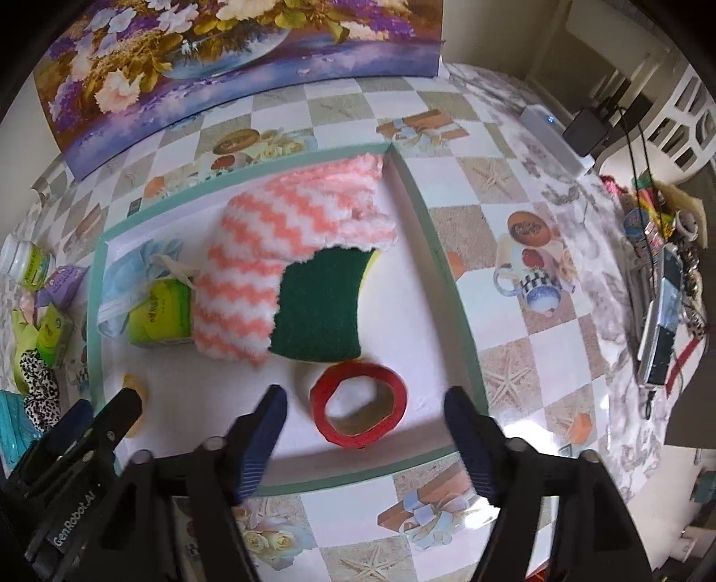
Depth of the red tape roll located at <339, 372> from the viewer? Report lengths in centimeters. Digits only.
16.3
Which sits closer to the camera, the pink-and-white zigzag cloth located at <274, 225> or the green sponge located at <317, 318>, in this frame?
pink-and-white zigzag cloth
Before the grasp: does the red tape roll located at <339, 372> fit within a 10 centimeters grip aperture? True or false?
True.
